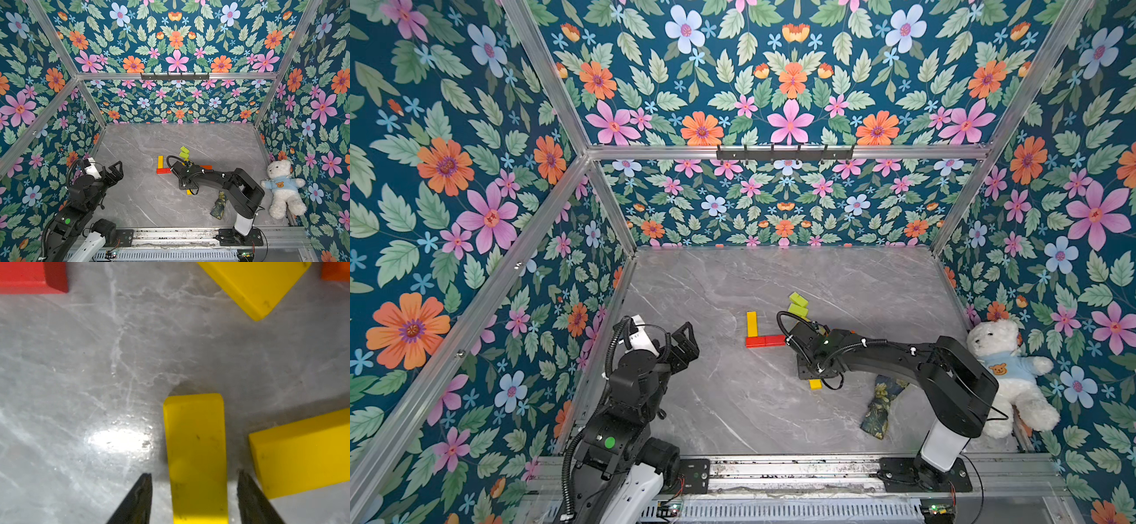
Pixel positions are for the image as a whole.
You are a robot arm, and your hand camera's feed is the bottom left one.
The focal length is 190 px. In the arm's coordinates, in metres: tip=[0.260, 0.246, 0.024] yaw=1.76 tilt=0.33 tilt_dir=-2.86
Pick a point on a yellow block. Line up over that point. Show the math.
Yellow block: at (195, 446)
Going straight down, the gripper lands at: (187, 482)
Gap right in the picture ~ 0.004 m
Gap up in the picture ~ 0.019 m
Picture right, in the arm's axes = (cos(yaw), sin(yaw)) = (cos(1.76), sin(1.76)) = (-0.188, 0.982)
Picture up, in the arm's axes = (-sin(yaw), cos(yaw)) = (-0.982, -0.188)
Move = gap right * picture right + gap up * picture up = 0.004 * (-0.188, 0.982) + 0.019 * (-0.982, -0.188) = (-0.019, 0.000) m
New position = tip + move = (0.260, 0.246) + (-0.019, 0.000) = (0.241, 0.246) m
Length of the move = sqrt((-0.019)**2 + 0.000**2) = 0.019 m
Already lined up (within 0.02 m)? 0.019 < 0.02, so yes
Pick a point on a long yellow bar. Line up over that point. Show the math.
Long yellow bar: at (237, 263)
Going straight down, the gripper lands at: (187, 482)
Gap right in the picture ~ 0.021 m
Gap up in the picture ~ 0.098 m
Picture right, in the arm's axes = (cos(yaw), sin(yaw)) = (cos(1.76), sin(1.76)) = (-0.188, 0.982)
Picture up, in the arm's axes = (-sin(yaw), cos(yaw)) = (-0.982, -0.188)
Move = gap right * picture right + gap up * picture up = 0.021 * (-0.188, 0.982) + 0.098 * (-0.982, -0.188) = (-0.100, 0.002) m
New position = tip + move = (0.260, 0.246) + (-0.100, 0.002) = (0.160, 0.248) m
Length of the move = sqrt((-0.100)**2 + 0.002**2) = 0.100 m
Already lined up (within 0.02 m)? 0.100 >= 0.02, so no
